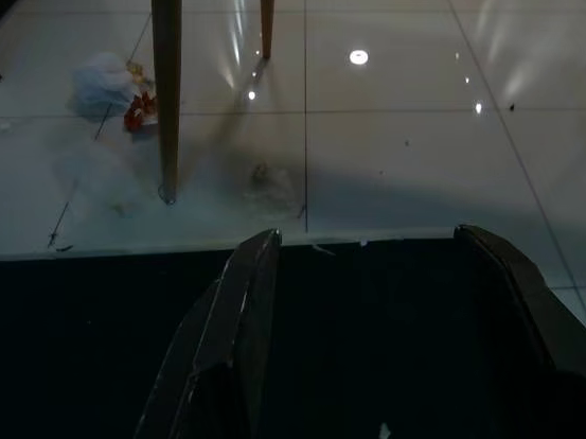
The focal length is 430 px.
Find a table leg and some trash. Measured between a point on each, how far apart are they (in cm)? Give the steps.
Table leg: pixel (164, 49), depth ≈ 69.6 cm
Trash: pixel (104, 81), depth ≈ 112.1 cm
Offset in the image plane ≈ 33.2 cm
Depth offset = 112.1 − 69.6 = 42.5 cm
Straight-line distance = √(offset in the image plane² + depth offset²) = √(33.2² + 42.5²) = 53.9 cm
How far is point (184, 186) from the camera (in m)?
0.96
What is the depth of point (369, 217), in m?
0.93
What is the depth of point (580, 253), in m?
0.88
